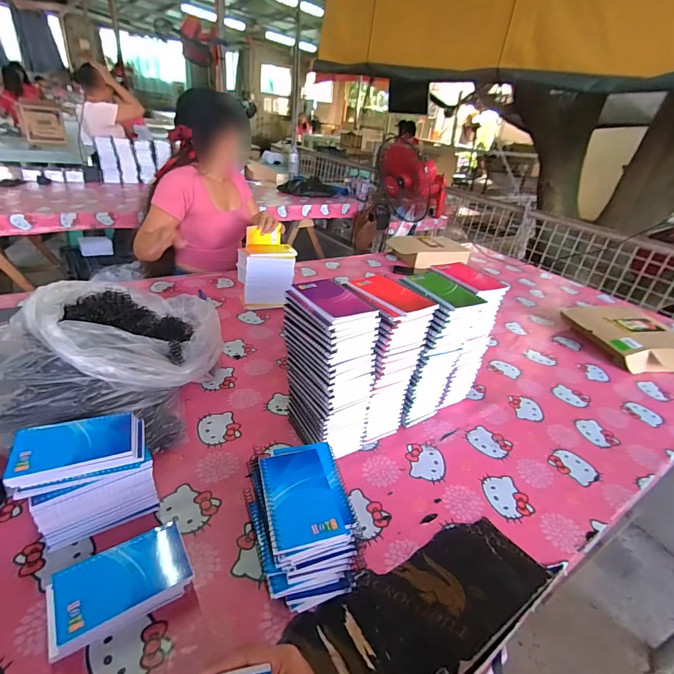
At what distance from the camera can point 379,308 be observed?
22.69 inches

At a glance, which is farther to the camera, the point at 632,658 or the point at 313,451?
the point at 632,658

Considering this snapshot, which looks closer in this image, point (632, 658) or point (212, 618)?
point (212, 618)

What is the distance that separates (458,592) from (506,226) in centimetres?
198.6

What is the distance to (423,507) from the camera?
0.623 meters

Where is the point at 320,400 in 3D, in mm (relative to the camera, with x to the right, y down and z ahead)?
(-27, 101, 608)

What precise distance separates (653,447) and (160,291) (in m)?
1.369

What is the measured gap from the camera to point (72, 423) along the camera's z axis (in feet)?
1.699

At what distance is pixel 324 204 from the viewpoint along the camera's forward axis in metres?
2.734

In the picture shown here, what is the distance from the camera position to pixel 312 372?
0.606m

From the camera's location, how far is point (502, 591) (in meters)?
0.521

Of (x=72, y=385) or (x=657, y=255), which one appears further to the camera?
(x=657, y=255)

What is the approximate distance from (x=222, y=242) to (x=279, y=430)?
89.5 cm

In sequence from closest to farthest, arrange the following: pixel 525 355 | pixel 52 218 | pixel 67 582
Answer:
pixel 67 582 < pixel 525 355 < pixel 52 218

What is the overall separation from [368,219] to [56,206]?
1.870 m

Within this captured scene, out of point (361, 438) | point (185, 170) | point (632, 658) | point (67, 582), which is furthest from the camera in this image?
point (632, 658)

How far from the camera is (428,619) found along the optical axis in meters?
0.483

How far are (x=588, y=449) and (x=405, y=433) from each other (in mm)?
390

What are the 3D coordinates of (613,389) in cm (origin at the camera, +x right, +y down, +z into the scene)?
(75.3, 14.4, 103.6)

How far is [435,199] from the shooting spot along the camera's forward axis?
2285 millimetres

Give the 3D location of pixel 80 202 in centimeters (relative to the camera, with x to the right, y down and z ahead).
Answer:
(-140.8, -73.8, 208.9)

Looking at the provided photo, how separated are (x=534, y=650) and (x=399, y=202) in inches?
90.03

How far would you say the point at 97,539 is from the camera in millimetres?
518
